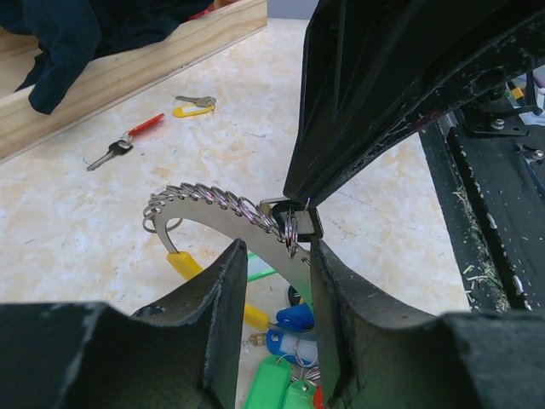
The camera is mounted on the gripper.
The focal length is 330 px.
Q1. If I tell you to grab whichever is farther right in the image, which do you take, the green tag near x=271, y=381 or the key near x=120, y=146?
A1. The green tag.

Q2. With y measured upward from the image's bottom edge, which of the key near x=120, y=146 or the green tag near x=271, y=381 comes first when sorting by y descending?
A2. The key.

Q3. Would a sideways shift to the camera's left take the gripper away from or toward the key near x=120, y=146?
A3. Toward.

